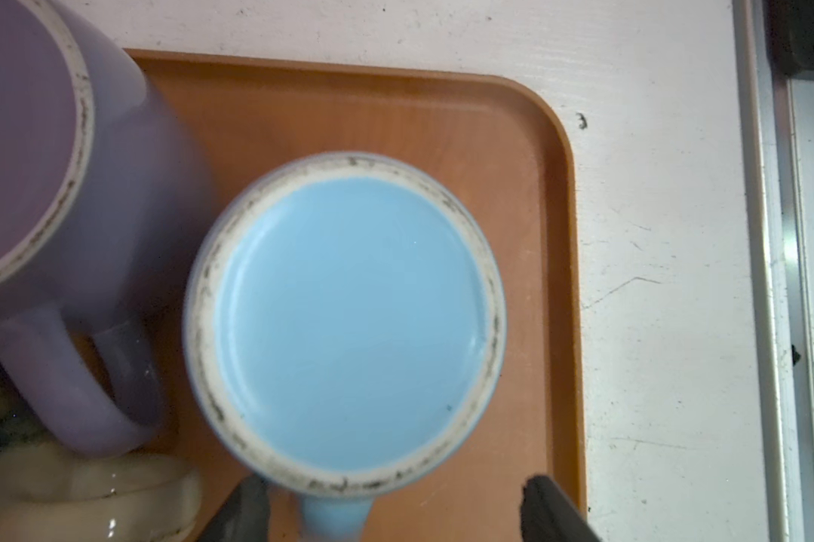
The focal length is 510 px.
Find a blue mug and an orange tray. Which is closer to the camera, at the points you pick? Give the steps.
Blue mug: pixel (348, 318), depth ≈ 9.3 cm
Orange tray: pixel (375, 107), depth ≈ 20.3 cm
Comparison: 9.3 < 20.3
Answer: blue mug
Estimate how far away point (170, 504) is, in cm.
13.4
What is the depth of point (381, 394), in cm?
9.2
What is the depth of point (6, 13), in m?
0.11
